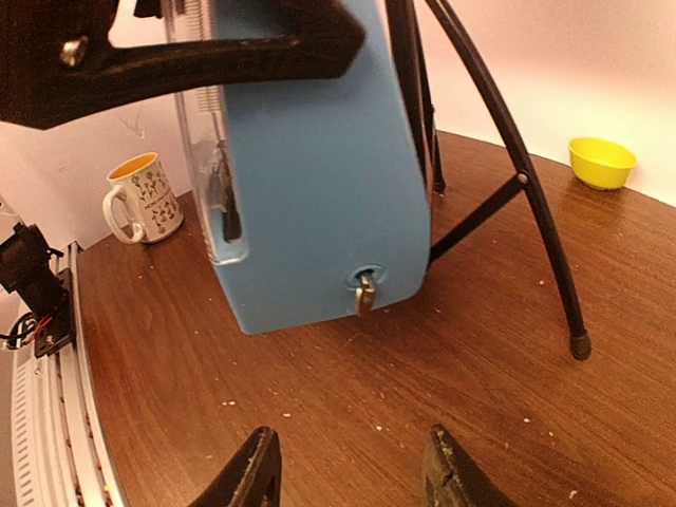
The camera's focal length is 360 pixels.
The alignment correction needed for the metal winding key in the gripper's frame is 0.3 inches right and 0.0 inches up.
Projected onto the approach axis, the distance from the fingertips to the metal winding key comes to 3.1 inches.
